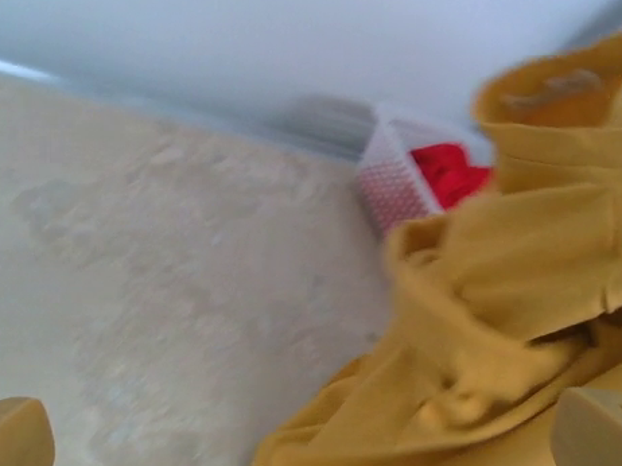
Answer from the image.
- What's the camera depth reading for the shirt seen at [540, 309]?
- 8.4 inches
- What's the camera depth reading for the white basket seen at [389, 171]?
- 25.0 inches
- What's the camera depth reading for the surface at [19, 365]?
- 12.9 inches
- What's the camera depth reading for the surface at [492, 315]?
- 9.0 inches
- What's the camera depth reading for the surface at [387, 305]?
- 23.4 inches
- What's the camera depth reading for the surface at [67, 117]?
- 19.0 inches
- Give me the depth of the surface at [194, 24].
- 23.3 inches
